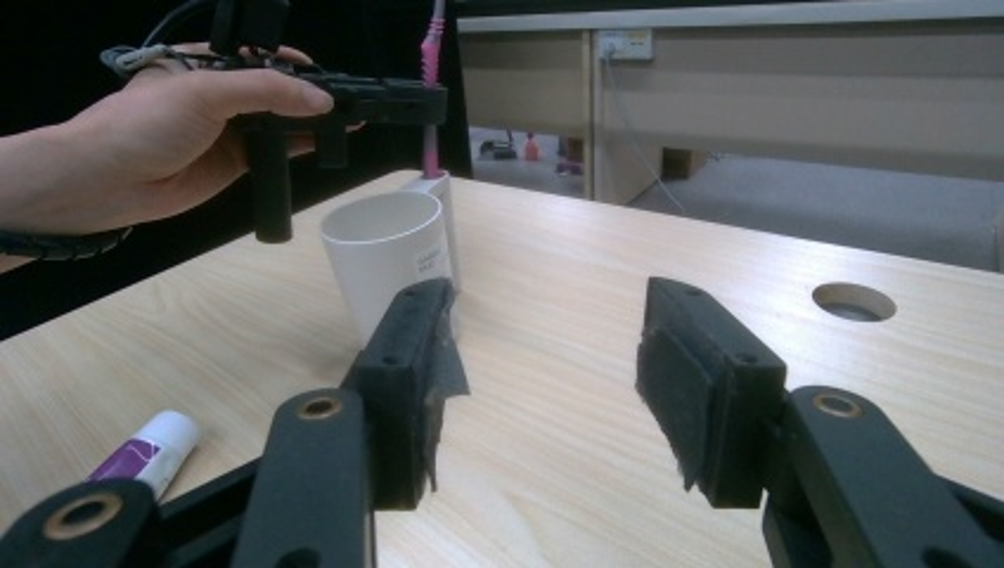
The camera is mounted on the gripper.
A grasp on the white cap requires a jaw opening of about 2.6 cm.
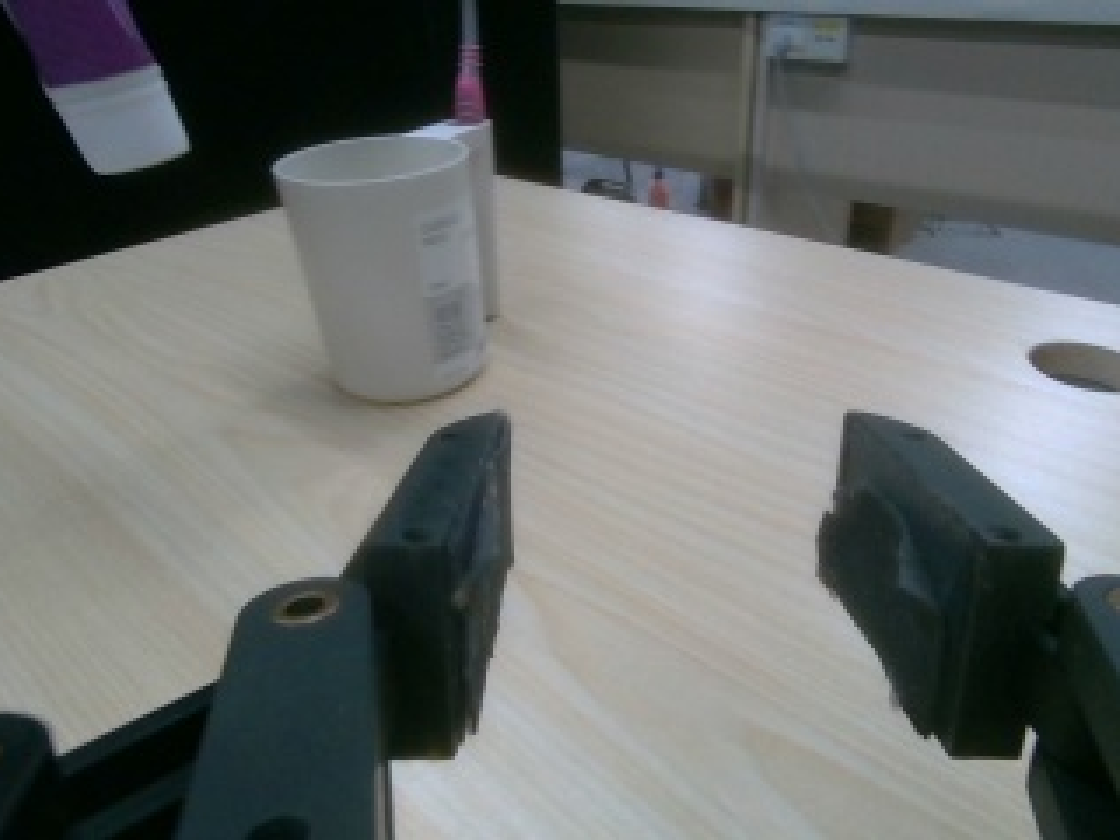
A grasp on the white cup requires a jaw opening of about 6.9 cm.
